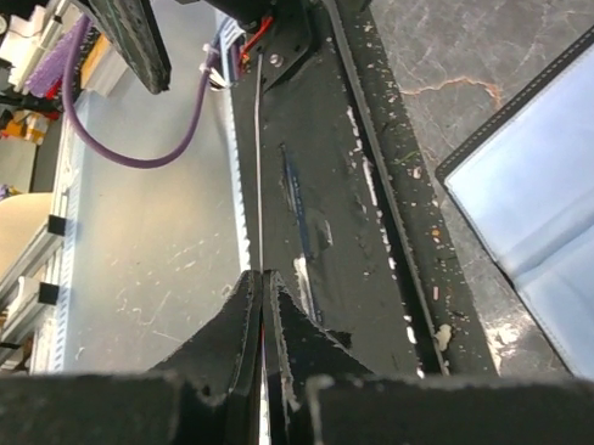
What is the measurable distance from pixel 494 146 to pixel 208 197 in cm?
26.4

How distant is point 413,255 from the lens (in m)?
0.296

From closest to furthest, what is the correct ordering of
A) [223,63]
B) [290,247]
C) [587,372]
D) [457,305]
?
[587,372], [457,305], [290,247], [223,63]

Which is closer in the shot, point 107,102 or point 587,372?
point 587,372

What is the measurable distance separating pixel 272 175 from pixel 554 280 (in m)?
0.221

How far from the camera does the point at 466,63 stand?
0.292 meters

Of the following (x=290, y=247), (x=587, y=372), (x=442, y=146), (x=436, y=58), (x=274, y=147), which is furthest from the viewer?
(x=274, y=147)

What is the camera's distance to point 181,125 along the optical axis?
538 millimetres

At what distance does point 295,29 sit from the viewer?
1.364 ft

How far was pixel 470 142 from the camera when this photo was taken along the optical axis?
271mm

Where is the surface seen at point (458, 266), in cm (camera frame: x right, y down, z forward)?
(7.9, 2.2, 26.3)

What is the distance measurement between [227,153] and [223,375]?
0.389m

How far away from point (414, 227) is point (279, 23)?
230mm

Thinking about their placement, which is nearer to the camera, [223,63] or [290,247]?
[290,247]

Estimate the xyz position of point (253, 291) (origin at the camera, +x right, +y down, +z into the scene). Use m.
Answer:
(-0.010, 0.016, 0.121)

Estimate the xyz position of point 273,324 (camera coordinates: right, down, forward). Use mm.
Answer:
(-5, 19, 100)

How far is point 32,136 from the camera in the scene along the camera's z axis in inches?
187.40

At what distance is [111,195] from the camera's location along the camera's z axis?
63.7 centimetres

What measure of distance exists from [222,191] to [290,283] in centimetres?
13.2

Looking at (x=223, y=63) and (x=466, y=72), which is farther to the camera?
(x=223, y=63)

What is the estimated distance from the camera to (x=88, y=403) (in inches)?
1.26

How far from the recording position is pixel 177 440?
3.4cm

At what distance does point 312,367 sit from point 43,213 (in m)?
1.319
